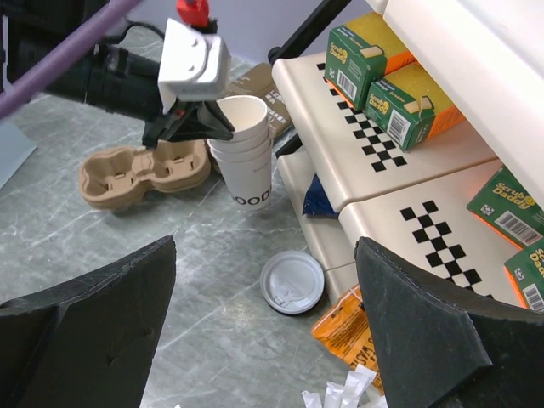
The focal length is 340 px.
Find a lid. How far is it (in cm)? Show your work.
Pixel: (291, 275)
Edges: (260, 282), (324, 282)
Size in the image = 324 - 260 = 64 px
True size ≈ 9.3 cm
Distance from the camera = focal length * true size / size in the image = 340 * 9.3 / 64 = 49.4 cm
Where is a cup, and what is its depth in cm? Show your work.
Pixel: (248, 178)
Edges: (227, 186), (271, 174)
Size in the image = sqrt((271 - 227)^2 + (186 - 174)^2) = 46 px
True size ≈ 6.6 cm
Distance from the camera = focal length * true size / size in the image = 340 * 6.6 / 46 = 48.8 cm
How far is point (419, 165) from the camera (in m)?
0.351
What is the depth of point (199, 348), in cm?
47.8
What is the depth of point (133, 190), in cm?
54.5
